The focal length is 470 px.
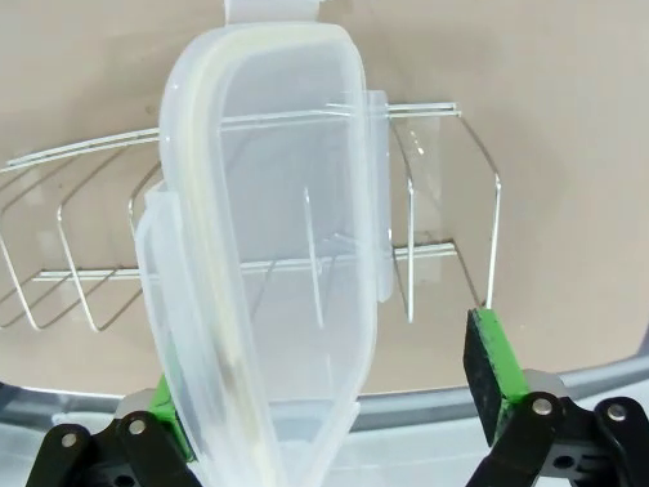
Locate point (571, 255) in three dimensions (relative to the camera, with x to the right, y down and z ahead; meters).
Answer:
(0.162, 0.009, 0.280)

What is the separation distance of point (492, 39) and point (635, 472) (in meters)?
0.227

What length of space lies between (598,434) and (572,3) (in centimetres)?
23.5

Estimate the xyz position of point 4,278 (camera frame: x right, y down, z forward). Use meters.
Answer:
(-0.264, 0.031, 0.323)

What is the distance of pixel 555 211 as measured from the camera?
0.268 metres

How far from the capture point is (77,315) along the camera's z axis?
328mm

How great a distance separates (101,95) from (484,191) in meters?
0.242

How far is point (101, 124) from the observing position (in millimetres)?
266

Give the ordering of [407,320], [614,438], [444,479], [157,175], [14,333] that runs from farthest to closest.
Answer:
[444,479]
[14,333]
[407,320]
[157,175]
[614,438]

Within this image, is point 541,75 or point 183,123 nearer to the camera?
point 183,123

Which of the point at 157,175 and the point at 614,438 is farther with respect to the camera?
the point at 157,175

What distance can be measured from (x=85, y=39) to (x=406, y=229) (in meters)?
0.232

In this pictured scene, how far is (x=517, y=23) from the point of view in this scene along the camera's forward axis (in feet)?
0.735

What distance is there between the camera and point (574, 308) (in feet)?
0.974

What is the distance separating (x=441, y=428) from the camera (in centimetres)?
155.4

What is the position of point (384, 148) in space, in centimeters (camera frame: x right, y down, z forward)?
(3.3, -5.3, 25.6)

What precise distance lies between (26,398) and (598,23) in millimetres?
2309

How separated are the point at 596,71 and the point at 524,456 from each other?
239mm

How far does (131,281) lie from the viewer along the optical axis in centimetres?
31.0

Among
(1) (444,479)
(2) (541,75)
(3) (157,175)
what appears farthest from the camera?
(1) (444,479)

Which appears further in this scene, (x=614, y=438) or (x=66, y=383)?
(x=66, y=383)

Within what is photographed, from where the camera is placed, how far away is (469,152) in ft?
0.842

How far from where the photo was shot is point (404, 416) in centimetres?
159.2
